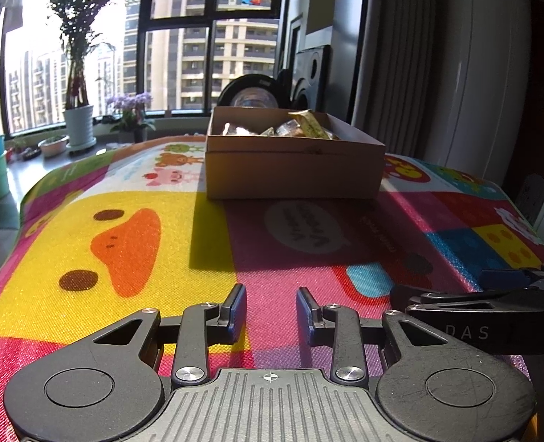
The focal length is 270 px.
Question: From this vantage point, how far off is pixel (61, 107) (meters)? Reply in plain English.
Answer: The camera is separated from pixel (61, 107) by 2.150 meters.

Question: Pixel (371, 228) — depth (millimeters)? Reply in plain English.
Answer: The depth of pixel (371, 228) is 257 millimeters.

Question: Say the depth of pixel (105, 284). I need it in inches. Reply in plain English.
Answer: Relative to the camera, pixel (105, 284) sits at a depth of 6.0 inches.

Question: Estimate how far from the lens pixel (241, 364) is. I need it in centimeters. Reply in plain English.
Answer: The estimated depth of pixel (241, 364) from the camera is 12.8 centimeters.

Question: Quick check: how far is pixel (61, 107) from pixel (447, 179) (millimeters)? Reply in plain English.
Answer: Taking depth into account, pixel (61, 107) and pixel (447, 179) are 3395 millimeters apart.

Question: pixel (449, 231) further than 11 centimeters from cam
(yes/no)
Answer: Yes

